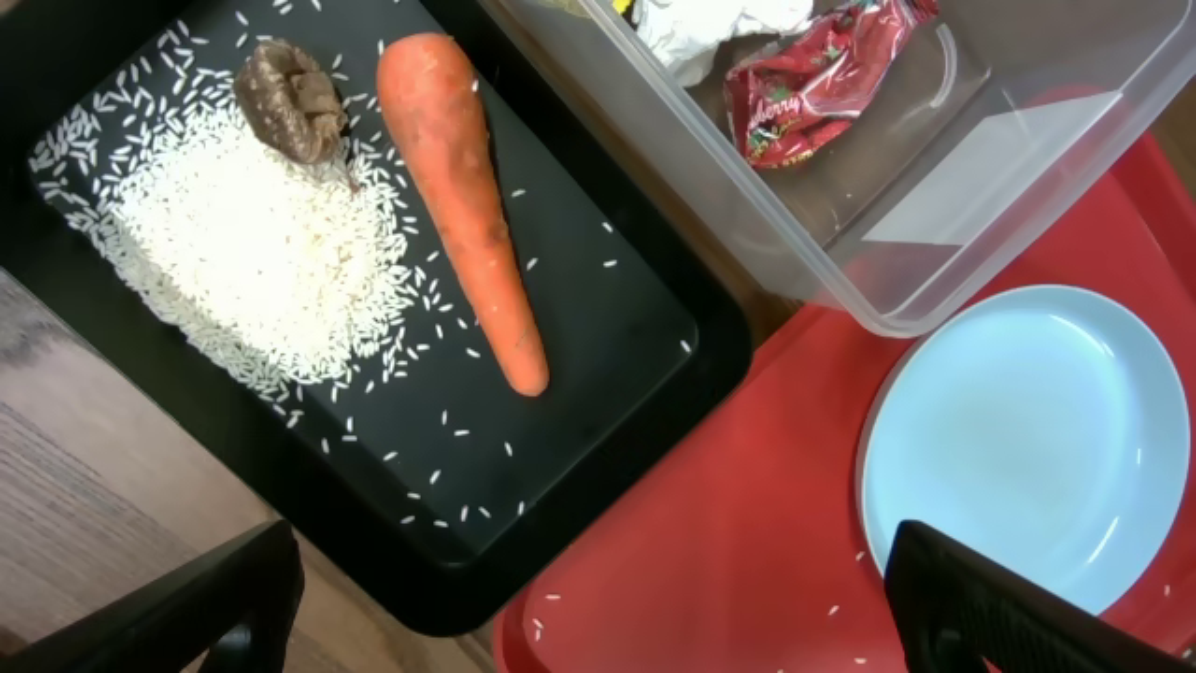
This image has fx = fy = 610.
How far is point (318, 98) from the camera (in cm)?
24.5
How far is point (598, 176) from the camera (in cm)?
25.7
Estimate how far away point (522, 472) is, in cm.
28.4
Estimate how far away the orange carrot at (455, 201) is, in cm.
23.8
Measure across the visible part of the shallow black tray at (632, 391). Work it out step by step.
Actual size ≈ 19.2 cm
Opposite edges: (176, 417), (509, 43)
Size in pixels = sqrt((509 - 176)^2 + (417 - 43)^2) = 501 px
